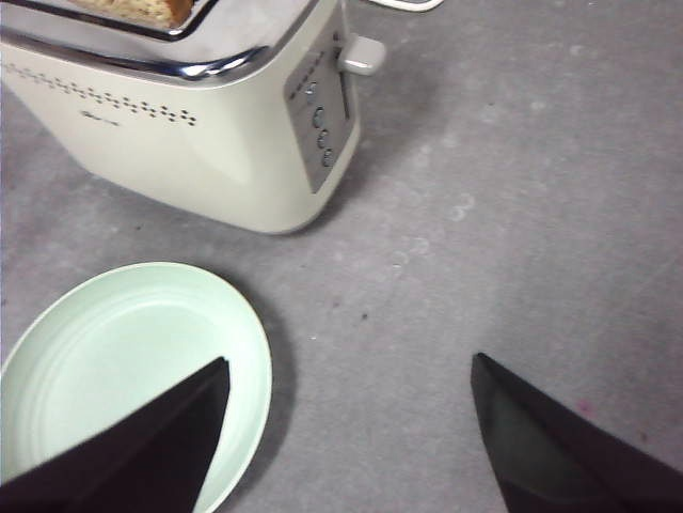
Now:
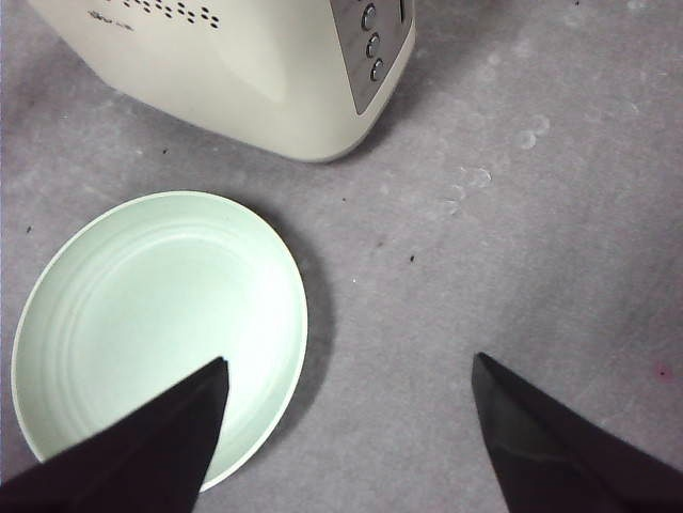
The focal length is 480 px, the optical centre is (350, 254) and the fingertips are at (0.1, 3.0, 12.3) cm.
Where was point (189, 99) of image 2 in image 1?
[163, 183]
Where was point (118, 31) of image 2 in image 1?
[104, 126]
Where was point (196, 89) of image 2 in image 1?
[172, 173]
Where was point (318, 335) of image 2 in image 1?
[281, 389]
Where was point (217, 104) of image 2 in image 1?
[189, 186]
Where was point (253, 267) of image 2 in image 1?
[220, 329]
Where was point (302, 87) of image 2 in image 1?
[265, 171]
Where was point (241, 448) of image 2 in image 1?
[210, 498]
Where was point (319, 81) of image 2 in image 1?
[279, 167]
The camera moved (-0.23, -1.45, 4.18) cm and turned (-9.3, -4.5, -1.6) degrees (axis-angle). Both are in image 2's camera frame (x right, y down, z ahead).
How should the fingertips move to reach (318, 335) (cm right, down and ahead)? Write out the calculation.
In image 1: (281, 389)
Lens distortion: small
With the camera's turn undone = (281, 389) rotated by (9.3, 4.5, 1.6) degrees = (318, 306)
Parallax in y = 306 − 335 = -29 px
Pixels from centre = 306 − 254 = 52 px
Depth = (focal length × move down − pixels from centre × move ahead) ÷ parallax = (480 × (-1.45) − 52 × 4.18) ÷ (-29) = (-696 − 217.36) ÷ (-29) = -913.36 ÷ (-29) = 31.5 cm
Right of the camera = (x − centre x) × depth ÷ focal length = (318 − 350) × 31.5 ÷ 480 = -2.1 cm
Down from the camera = (y − centre y) × depth ÷ focal length = (335 − 254) × 31.5 ÷ 480 = 5.3 cm
Offset = (right, down, depth) − fingertips = (-2.1, 5.3, 31.5) − (0.1, 3.0, 12.3) = (-2.2, 2.3, 19.2) cm
Between the fingers? no
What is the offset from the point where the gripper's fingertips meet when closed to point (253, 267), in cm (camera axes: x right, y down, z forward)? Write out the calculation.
In image 1: (220, 329)
Lens distortion: small
With the camera's turn undone = (220, 329) rotated by (9.3, 4.5, 1.6) degrees = (260, 247)
Parallax in y = 247 − 267 = -20 px
Pixels from centre = 247 − 254 = -7 px
Depth = (focal length × move down − pixels from centre × move ahead) ÷ parallax = (480 × (-1.45) − (-7) × 4.18) ÷ (-20) = (-696 − (-29.26)) ÷ (-20) = -666.74 ÷ (-20) = 33.3 cm
Right of the camera = (x − centre x) × depth ÷ focal length = (253 − 350) × 33.3 ÷ 480 = -6.7 cm
Down from the camera = (y − centre y) × depth ÷ focal length = (267 − 254) × 33.3 ÷ 480 = 0.9 cm
Offset = (right, down, depth) − fingertips = (-6.7, 0.9, 33.3) − (0.1, 3.0, 12.3) = (-6.8, -2.1, 21.0) cm
Between the fingers? no
